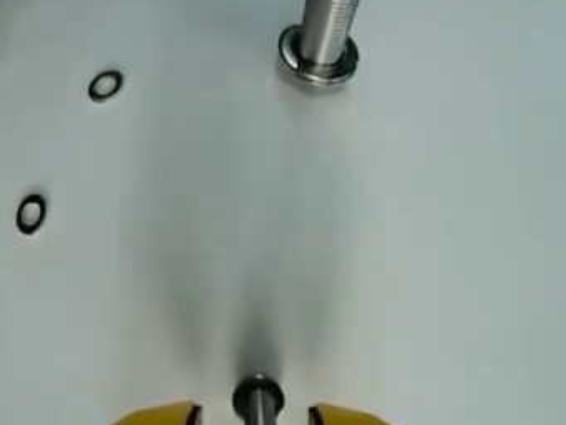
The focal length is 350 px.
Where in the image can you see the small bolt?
(261, 422)

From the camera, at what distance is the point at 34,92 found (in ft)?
0.494

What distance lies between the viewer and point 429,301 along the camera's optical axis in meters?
0.140

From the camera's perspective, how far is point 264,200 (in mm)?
144

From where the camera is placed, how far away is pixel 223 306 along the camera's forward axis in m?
0.132

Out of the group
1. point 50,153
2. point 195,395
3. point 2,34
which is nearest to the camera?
point 195,395

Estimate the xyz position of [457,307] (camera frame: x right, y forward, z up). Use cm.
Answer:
(7.9, 14.0, -4.0)

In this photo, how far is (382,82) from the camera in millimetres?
165

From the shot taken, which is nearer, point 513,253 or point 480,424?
point 480,424

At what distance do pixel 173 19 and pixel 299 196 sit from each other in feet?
0.398

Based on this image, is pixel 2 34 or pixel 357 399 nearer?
pixel 357 399

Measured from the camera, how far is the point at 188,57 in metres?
0.160

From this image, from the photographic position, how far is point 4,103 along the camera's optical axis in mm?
148

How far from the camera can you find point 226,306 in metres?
0.132

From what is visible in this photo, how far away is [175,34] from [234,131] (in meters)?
0.070

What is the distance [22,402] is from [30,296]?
53mm

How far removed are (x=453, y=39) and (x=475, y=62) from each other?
1.9cm

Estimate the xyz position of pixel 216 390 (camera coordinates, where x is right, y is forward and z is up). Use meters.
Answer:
(-0.025, 0.123, -0.069)
